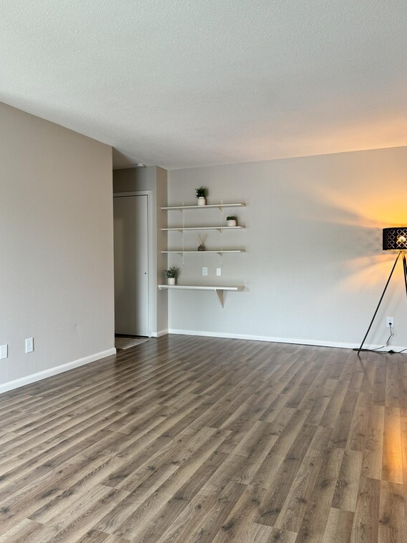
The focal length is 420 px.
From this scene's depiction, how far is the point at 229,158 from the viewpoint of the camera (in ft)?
18.6

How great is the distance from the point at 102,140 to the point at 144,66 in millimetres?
1988

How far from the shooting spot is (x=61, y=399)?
3.45 metres

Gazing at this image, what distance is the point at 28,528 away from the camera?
180cm

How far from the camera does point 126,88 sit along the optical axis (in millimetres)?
3266

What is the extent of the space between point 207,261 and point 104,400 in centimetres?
313

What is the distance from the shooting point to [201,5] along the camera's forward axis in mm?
2193

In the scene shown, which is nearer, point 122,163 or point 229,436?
point 229,436

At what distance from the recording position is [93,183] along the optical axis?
4689 millimetres

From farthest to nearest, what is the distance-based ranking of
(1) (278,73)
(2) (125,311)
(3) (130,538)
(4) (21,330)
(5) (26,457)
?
1. (2) (125,311)
2. (4) (21,330)
3. (1) (278,73)
4. (5) (26,457)
5. (3) (130,538)

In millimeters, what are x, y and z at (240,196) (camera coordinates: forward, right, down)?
(5919, 525, -1060)

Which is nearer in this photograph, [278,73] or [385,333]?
[278,73]

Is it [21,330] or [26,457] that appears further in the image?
[21,330]

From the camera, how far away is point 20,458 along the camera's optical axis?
2441 mm

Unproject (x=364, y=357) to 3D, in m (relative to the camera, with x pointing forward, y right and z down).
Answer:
(4.87, 1.88, 1.01)

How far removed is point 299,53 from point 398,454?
2.57 m

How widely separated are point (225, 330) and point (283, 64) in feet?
12.9

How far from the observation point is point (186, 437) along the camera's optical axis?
2.71 metres

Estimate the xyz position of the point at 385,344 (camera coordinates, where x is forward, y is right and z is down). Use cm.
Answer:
(518, 226, 90)

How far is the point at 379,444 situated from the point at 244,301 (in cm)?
343

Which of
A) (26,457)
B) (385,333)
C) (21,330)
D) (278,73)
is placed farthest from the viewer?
(385,333)

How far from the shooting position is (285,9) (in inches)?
88.0

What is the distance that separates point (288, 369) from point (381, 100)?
8.75 ft
